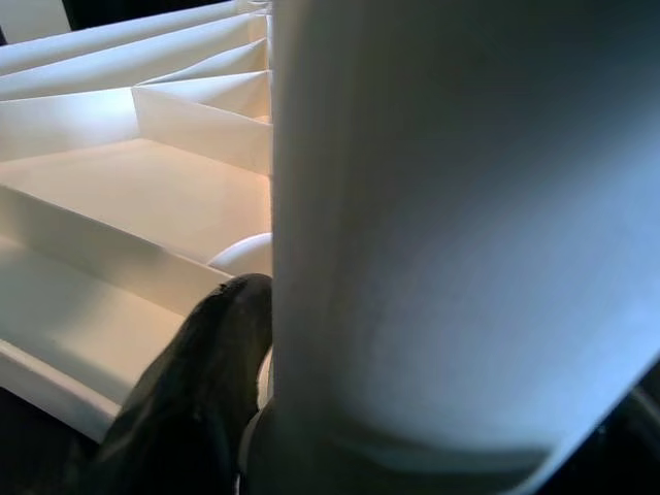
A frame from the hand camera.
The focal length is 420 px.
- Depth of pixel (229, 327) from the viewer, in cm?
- Roughly 7.1 cm
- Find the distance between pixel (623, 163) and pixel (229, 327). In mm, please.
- Roughly 61 mm
